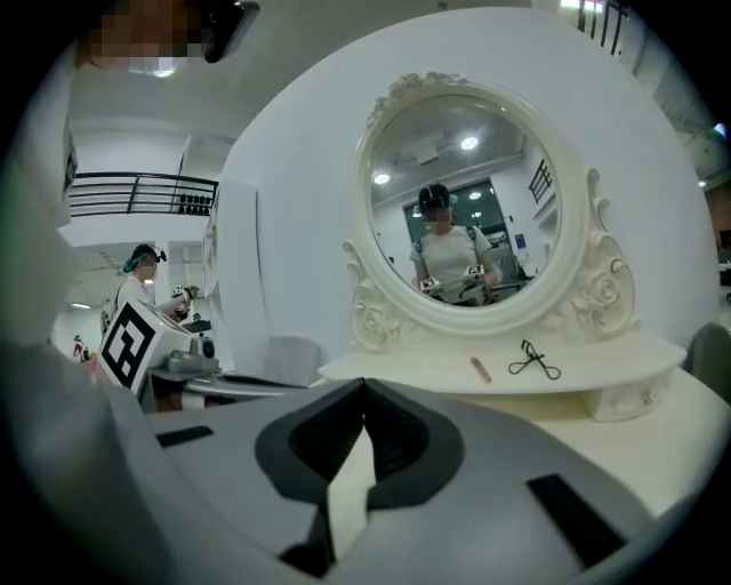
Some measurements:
What's the depth of the stick at <480, 369> in this frame in inches?
About 10.0 inches from the camera.
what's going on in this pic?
A gripper holds a flat whitish piece in front of a cream vanity with an oval mirror, which reflects a person in a cap holding devices with black-and-white markers.
Distance of point <299, 305> from the lens in inches?
The camera is 26.9 inches from point <299, 305>.
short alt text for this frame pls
Gripper facing an ornate vanity mirror
Between point <244, 182> and point <425, 339>, which is further from where the shot was taken?
Point <244, 182> lies farther out.
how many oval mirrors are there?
One
For this image, determine the depth of point <255, 302>. Use inches.
It's about 31.2 inches away.
